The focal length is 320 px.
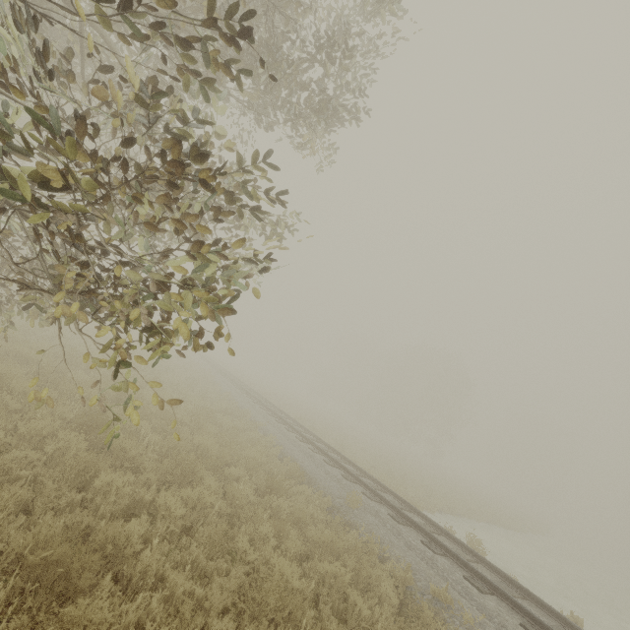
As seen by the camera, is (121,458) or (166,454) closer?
(121,458)

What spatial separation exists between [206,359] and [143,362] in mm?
32713

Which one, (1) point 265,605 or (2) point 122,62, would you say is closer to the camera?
(1) point 265,605

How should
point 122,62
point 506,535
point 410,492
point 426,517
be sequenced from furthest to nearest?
point 506,535, point 410,492, point 426,517, point 122,62

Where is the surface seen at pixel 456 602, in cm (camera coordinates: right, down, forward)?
(276, 562, 615)

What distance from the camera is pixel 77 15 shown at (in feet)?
8.01

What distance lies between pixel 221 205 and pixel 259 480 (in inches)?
274

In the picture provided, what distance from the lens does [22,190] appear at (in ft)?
8.25

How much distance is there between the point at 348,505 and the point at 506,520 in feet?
72.7

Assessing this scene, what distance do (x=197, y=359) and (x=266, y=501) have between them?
2829 cm

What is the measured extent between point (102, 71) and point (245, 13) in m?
1.72

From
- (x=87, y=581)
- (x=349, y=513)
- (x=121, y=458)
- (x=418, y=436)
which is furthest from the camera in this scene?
(x=418, y=436)

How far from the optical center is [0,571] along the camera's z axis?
10.4 ft

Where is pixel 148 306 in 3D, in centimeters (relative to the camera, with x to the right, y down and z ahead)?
(-184, -9, 347)

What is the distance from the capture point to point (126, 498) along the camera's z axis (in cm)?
502

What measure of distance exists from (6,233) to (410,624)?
9.30 metres

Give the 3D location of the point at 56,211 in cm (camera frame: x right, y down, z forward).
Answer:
(-212, -85, 258)

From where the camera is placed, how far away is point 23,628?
2.53 meters

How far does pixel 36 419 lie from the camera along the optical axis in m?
5.57

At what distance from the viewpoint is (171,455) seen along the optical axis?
7055 millimetres

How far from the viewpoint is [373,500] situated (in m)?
9.97

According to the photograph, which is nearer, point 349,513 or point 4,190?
point 4,190

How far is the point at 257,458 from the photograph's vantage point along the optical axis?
919cm
